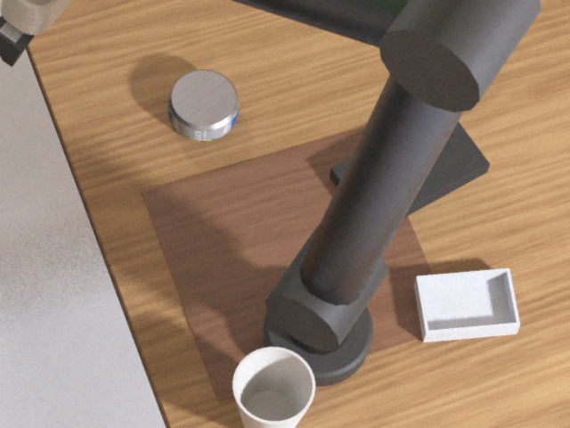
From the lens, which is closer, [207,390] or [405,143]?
[405,143]

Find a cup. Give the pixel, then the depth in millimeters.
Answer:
[272, 388], 2272 millimeters

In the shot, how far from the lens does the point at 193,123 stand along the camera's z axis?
94.10 inches

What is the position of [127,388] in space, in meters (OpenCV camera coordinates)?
(-0.245, 0.272, 3.124)

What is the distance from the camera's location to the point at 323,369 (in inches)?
88.80

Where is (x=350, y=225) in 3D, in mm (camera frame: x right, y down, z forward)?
(64, 11, 1952)

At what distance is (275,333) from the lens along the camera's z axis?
227.2 centimetres

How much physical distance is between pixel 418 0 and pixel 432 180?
78.6 centimetres

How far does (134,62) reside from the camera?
96.97 inches

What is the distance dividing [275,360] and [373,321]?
157 mm

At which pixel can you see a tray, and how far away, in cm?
(466, 305), 233.8 cm

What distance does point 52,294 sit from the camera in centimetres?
318.7

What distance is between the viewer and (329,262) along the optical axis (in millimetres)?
2046

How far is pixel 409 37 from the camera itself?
1.60m

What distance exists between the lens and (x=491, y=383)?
230.2 centimetres

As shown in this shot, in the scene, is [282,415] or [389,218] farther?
[282,415]

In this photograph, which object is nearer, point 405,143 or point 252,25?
point 405,143

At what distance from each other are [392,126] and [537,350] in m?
0.65

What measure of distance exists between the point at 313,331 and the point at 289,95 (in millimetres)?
400
